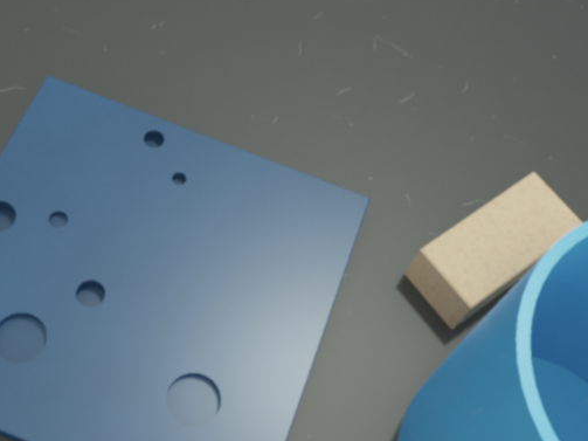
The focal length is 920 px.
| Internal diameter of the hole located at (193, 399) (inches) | 0.9 |
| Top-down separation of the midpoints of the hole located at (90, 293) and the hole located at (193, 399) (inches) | 2.5 |
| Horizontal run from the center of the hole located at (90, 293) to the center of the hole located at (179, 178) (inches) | 2.7 |
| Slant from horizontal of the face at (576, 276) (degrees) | 90 |
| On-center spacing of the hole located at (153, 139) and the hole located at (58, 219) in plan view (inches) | 2.4 |
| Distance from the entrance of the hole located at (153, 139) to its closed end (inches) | 0.3 |
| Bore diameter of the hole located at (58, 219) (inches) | 0.3 |
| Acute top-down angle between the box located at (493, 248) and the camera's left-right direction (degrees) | 38 |
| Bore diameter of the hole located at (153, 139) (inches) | 0.4 |
